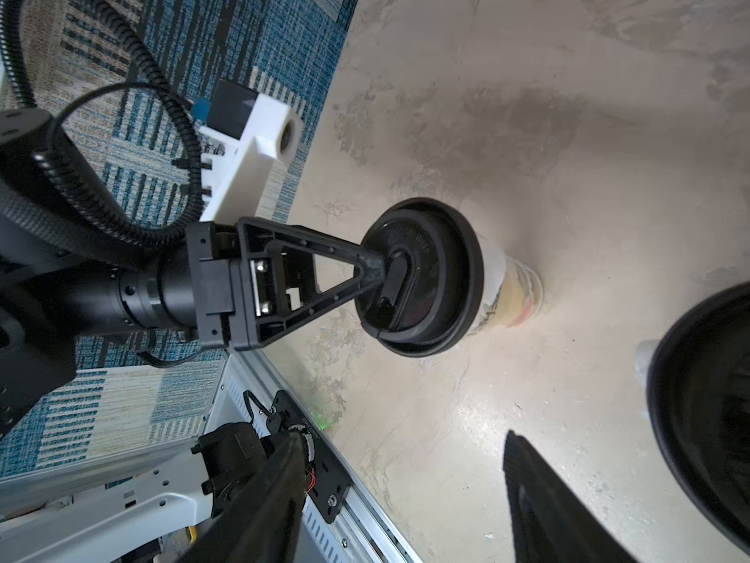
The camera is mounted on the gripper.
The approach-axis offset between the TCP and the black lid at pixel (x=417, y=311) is 9.4 centimeters.
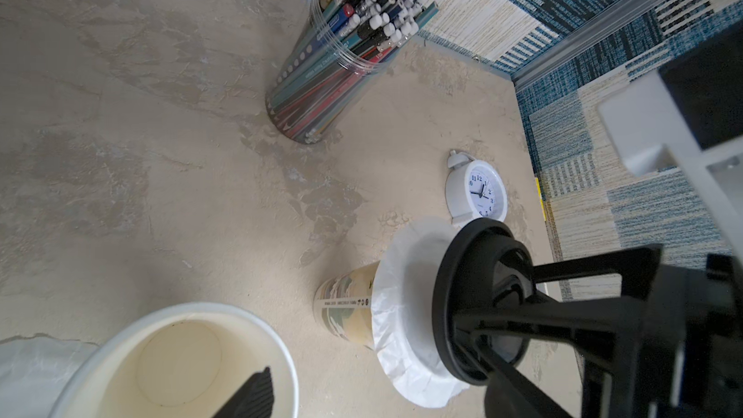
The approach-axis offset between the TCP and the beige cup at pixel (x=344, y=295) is 14.9 centimeters.
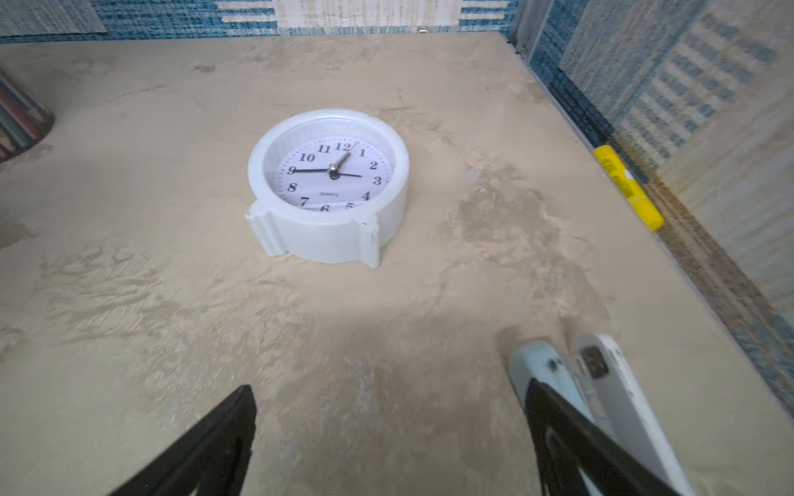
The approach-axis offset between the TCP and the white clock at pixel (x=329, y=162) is 14.9 centimeters.
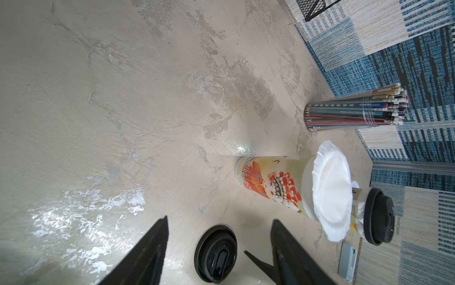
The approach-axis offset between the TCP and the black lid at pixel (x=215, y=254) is 9.8 centimeters.
